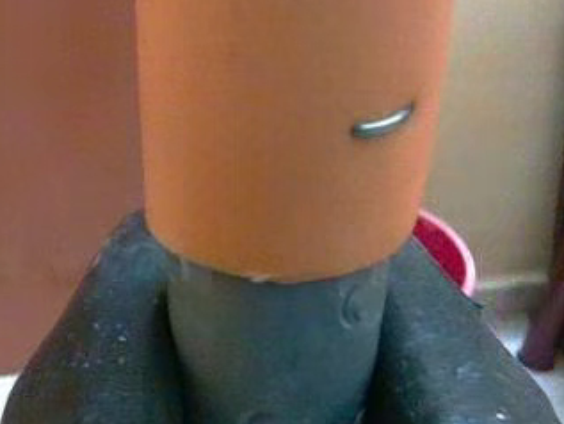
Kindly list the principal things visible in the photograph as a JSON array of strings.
["orange cylinder", "small shiny curved piece", "dark grey cylindrical part", "dark gripper parts", "red object with a pink rim", "reddish-brown surface", "pale wall", "dark red upright post"]

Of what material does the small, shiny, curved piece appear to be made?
It appears to be made of metal.

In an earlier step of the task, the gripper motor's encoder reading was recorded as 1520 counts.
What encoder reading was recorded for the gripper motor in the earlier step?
1520 counts

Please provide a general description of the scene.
A large orange cylinder stands above a dark grey cylindrical part, with a small shiny curved piece protruding from its side. Dark, scuffed gripper parts are visible on both sides at the bottom of the view. Behind them are a reddish-brown surface, a pale wall and part of a pink-rimmed red object.

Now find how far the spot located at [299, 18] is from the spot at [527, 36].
Around 36.2 inches.

